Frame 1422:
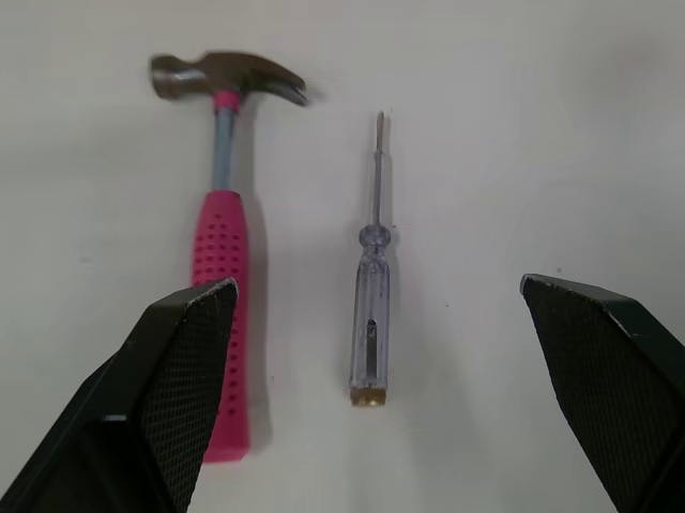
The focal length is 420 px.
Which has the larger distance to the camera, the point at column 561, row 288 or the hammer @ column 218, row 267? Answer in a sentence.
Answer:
Depth comparison of the point at column 561, row 288 and the hammer @ column 218, row 267: the farther is the hammer @ column 218, row 267.
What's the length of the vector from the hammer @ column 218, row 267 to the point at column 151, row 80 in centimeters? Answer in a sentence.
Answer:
In the real scene, the hammer @ column 218, row 267 and the point at column 151, row 80 are separated by 10.8cm, point to point.
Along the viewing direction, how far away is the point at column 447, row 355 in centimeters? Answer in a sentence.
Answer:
The estimated depth of the point at column 447, row 355 from the camera is 15.4cm.
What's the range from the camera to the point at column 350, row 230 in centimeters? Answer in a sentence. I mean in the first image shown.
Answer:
The point at column 350, row 230 has a depth from the camera of 17.7cm.
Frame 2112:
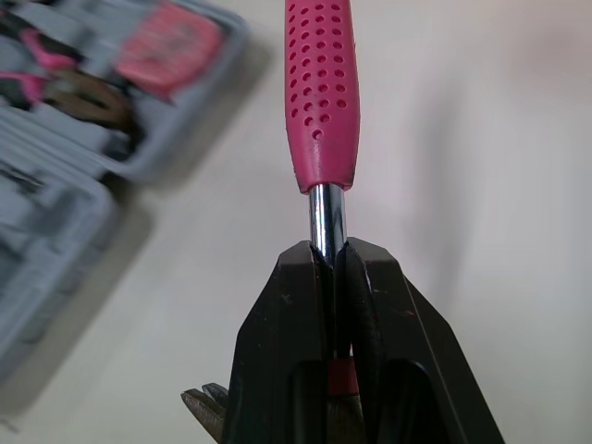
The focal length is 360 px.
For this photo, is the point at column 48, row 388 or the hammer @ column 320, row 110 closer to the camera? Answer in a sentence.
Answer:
Of the point at column 48, row 388 and the hammer @ column 320, row 110, nearest the camera position is the hammer @ column 320, row 110.
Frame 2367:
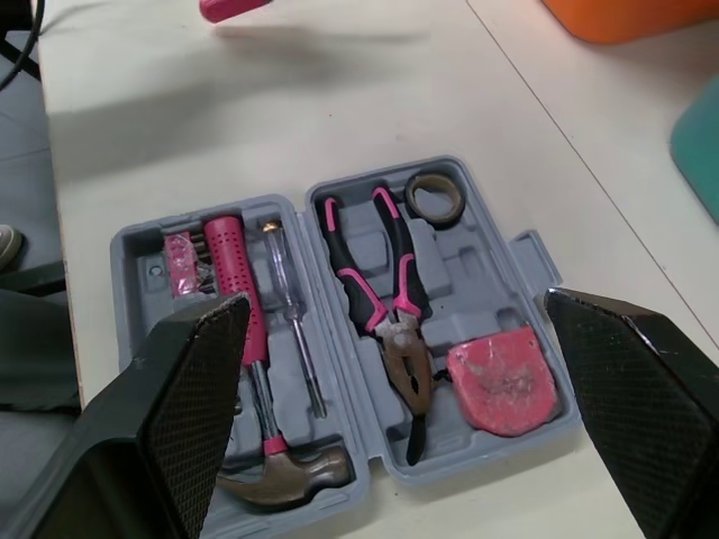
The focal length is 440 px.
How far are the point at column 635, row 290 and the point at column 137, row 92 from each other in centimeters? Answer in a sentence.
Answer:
The point at column 635, row 290 and the point at column 137, row 92 are 41.5cm apart.
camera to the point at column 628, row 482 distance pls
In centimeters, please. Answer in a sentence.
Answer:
The range from the camera to the point at column 628, row 482 is 7.4cm.
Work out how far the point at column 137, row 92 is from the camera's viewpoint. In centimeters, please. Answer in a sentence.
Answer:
The point at column 137, row 92 is at a depth of 36.2cm.
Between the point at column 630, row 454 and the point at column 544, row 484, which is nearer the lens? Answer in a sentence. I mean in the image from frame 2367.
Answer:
In the depth comparison of the point at column 544, row 484 and the point at column 630, row 454, the closer one is the point at column 630, row 454.
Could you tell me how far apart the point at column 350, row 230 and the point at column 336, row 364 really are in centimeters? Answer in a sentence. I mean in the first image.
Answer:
In the real scene, the point at column 350, row 230 and the point at column 336, row 364 are separated by 5.6cm, point to point.
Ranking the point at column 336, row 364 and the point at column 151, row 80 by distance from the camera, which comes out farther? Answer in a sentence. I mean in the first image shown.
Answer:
From the camera's viewpoint, the farther of the point at column 336, row 364 and the point at column 151, row 80 is the point at column 151, row 80.
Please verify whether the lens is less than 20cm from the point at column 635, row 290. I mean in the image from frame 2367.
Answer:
No.
